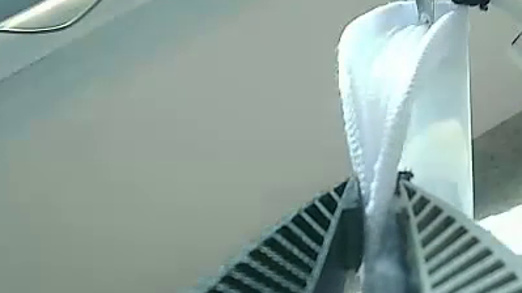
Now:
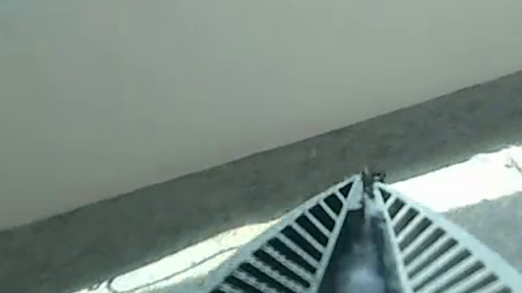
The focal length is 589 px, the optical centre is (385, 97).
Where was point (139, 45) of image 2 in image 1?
[55, 211]
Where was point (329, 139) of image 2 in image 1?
hidden
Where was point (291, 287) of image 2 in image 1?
on the gripper
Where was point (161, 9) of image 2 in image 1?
[73, 169]
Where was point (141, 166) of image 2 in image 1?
out of view
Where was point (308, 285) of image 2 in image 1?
on the gripper
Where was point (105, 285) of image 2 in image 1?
out of view
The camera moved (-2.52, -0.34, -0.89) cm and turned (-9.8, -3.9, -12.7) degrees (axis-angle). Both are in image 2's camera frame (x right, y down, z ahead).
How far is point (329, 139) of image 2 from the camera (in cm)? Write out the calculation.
Match in image 1: hidden, so can't triangulate
Depth by eye ≈ 53.4 cm
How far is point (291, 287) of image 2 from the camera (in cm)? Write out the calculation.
Match in image 1: it moves with the camera, so can't triangulate
Depth by eye ≈ 9.4 cm
